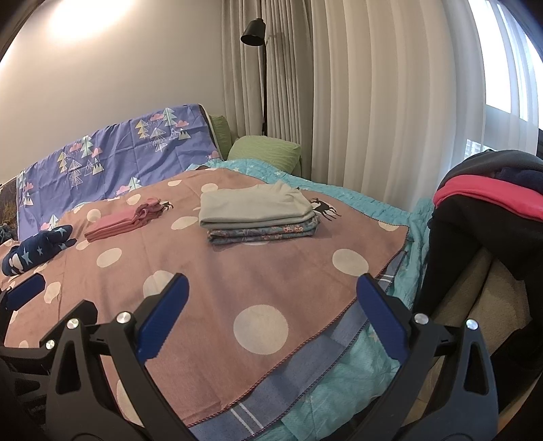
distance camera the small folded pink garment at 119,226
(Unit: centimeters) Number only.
44.3
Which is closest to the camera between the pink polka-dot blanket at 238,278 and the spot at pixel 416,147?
pink polka-dot blanket at 238,278
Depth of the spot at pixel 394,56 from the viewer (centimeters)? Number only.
54.5
